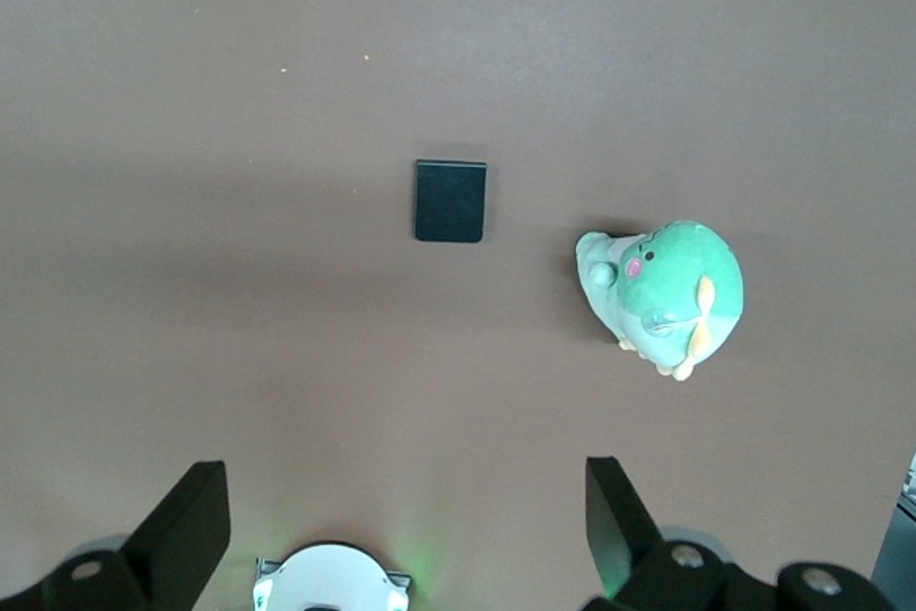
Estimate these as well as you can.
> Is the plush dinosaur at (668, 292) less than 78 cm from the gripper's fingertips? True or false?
True
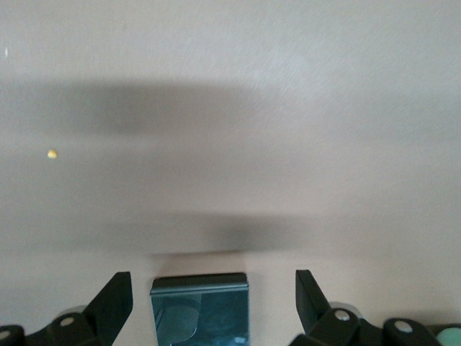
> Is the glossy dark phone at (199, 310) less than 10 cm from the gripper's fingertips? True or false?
True
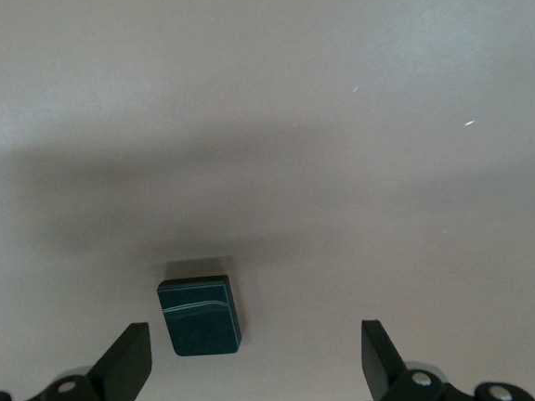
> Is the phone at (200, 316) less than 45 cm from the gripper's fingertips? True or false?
True
